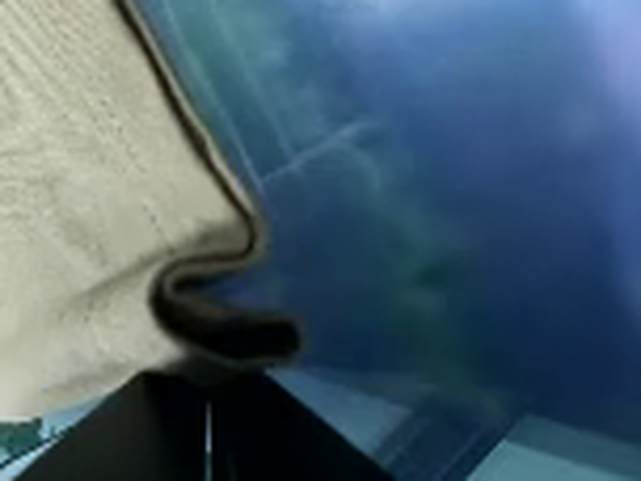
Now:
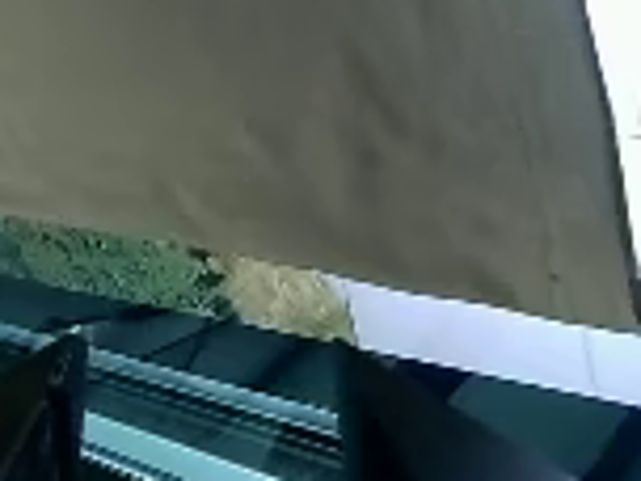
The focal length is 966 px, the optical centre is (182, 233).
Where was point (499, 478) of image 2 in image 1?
on the gripper
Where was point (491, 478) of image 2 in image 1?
on the gripper
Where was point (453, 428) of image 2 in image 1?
on the gripper
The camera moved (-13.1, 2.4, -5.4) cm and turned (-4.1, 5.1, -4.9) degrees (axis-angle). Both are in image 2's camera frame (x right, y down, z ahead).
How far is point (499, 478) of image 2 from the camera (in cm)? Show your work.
In image 1: it moves with the camera, so can't triangulate
Estimated depth ≈ 11.1 cm
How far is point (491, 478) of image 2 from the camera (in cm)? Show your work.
In image 1: it moves with the camera, so can't triangulate
Estimated depth ≈ 11.1 cm
